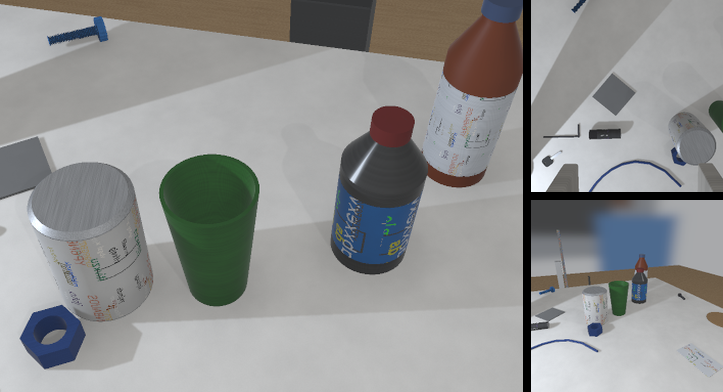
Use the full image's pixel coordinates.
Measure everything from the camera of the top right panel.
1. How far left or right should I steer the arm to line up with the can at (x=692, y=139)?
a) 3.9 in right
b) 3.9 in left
a
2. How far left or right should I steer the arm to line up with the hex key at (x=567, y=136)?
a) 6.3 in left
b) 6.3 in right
a
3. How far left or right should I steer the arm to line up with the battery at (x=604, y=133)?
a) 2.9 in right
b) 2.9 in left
b
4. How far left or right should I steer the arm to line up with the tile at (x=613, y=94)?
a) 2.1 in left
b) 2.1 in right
a
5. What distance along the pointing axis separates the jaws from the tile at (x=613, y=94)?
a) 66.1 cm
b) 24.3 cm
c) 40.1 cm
c
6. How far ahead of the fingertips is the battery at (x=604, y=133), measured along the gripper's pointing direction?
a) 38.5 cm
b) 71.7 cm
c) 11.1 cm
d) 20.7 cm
a
